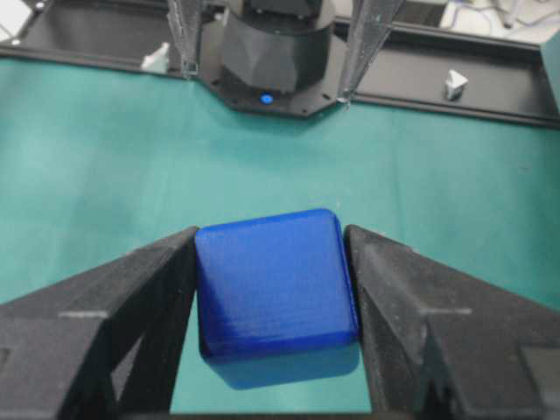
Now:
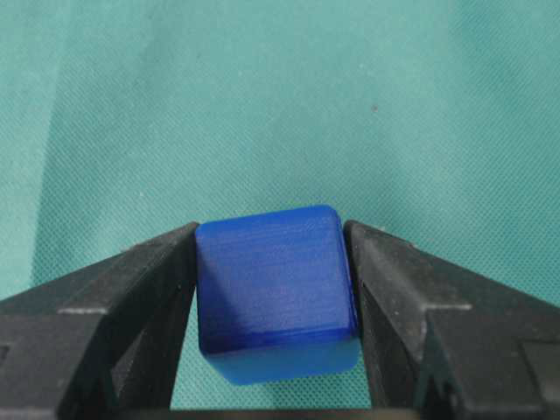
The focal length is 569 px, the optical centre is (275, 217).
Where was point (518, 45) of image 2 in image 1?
hidden
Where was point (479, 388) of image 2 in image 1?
on the gripper
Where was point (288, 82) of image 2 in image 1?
hidden
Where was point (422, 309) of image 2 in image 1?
on the gripper
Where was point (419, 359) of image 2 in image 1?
on the gripper
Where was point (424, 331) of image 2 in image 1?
on the gripper
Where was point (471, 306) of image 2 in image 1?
on the gripper
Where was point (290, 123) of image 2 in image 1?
hidden
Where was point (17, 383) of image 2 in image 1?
on the gripper
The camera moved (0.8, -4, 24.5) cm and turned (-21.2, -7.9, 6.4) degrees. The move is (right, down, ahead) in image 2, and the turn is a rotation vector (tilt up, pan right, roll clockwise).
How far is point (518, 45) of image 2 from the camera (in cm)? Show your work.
Same point in image 1: hidden, so can't triangulate
Depth by eye ≈ 23.6 cm
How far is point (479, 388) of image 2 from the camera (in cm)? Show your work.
Same point in image 1: it moves with the camera, so can't triangulate
Depth by eye ≈ 7.8 cm
